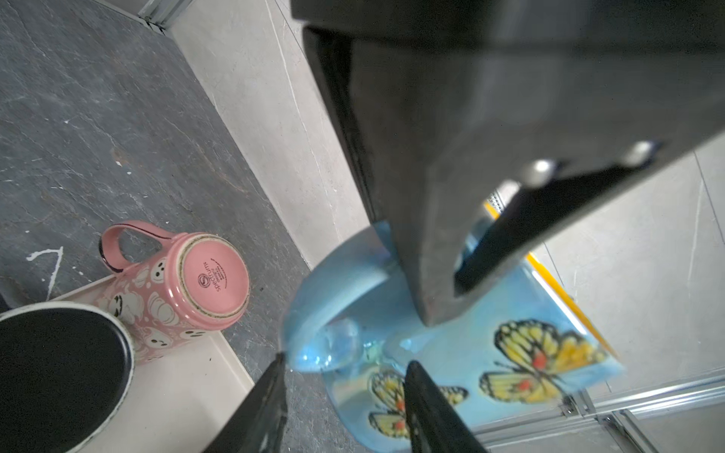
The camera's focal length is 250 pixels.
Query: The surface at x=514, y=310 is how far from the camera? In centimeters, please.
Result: 8.2 cm.
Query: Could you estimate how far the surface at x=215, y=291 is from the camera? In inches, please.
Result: 9.0 in.
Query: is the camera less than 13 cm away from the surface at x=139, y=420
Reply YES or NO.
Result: NO.
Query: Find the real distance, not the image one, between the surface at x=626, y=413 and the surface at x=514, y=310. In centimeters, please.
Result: 80.0 cm.
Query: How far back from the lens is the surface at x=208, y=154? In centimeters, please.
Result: 48.0 cm.
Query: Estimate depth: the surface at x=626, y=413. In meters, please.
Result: 0.548 m.
